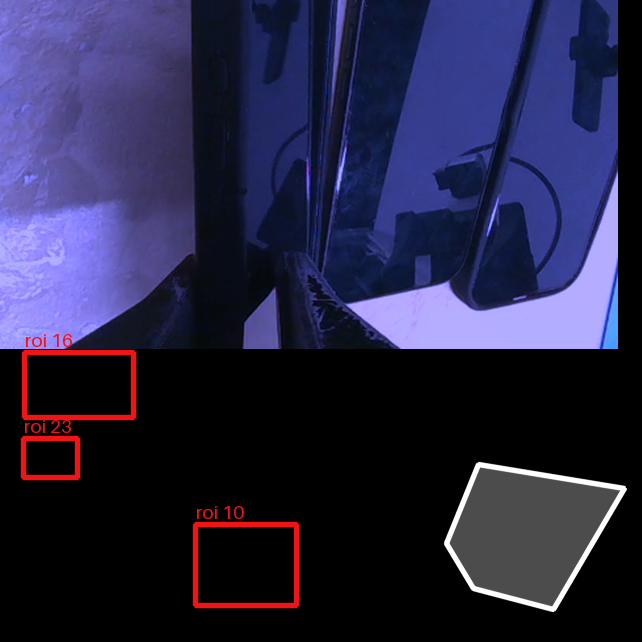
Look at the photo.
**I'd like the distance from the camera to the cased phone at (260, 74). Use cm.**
approx. 13.1 cm

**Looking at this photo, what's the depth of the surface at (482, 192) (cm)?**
approx. 22.5 cm

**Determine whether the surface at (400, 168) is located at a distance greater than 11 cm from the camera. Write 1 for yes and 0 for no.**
1

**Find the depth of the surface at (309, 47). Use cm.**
approx. 15.1 cm

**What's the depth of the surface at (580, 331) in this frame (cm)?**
approx. 32.4 cm

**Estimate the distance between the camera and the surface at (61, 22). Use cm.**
approx. 13.9 cm

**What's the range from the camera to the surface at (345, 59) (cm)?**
approx. 17.8 cm

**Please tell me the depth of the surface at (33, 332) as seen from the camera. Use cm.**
approx. 16.7 cm

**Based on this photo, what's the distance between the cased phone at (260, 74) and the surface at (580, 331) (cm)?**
approx. 27.7 cm

